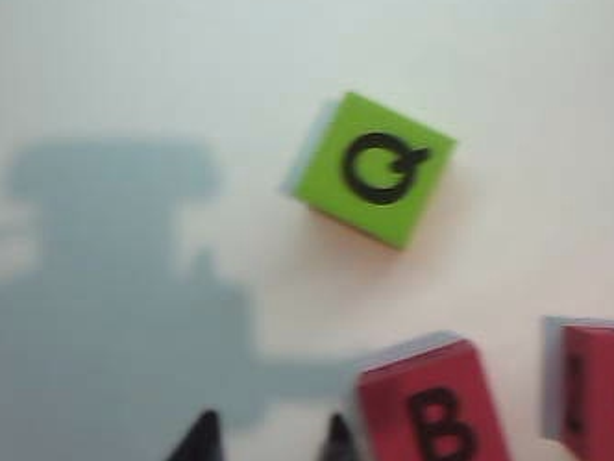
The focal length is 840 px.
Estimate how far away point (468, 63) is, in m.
0.402
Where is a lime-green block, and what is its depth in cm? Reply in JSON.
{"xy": [378, 163], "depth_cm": 34.5}
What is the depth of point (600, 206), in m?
0.387
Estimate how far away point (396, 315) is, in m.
0.383
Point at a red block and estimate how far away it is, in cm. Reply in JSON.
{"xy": [426, 404], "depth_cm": 32.7}
